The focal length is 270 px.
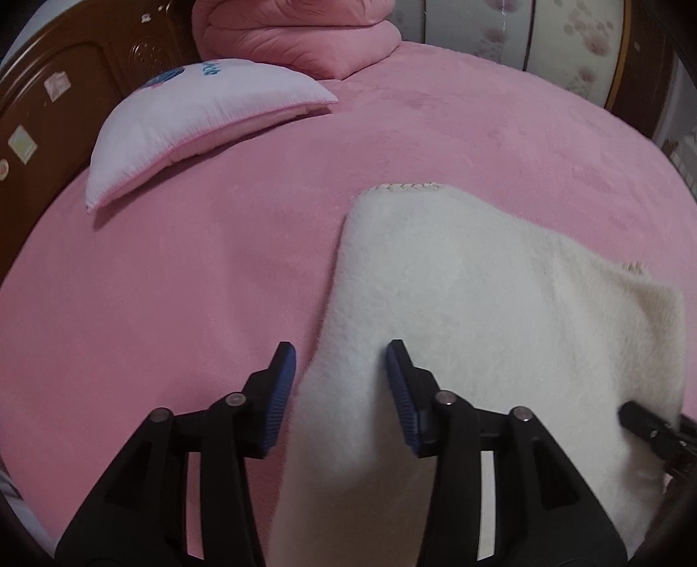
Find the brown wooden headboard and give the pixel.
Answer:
(65,109)

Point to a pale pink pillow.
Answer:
(196, 114)

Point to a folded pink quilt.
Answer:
(304, 34)

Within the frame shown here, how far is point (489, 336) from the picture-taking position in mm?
130

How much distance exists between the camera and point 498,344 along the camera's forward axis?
12.8 cm

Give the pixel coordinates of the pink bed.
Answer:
[174,284]

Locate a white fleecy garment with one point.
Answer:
(479, 297)
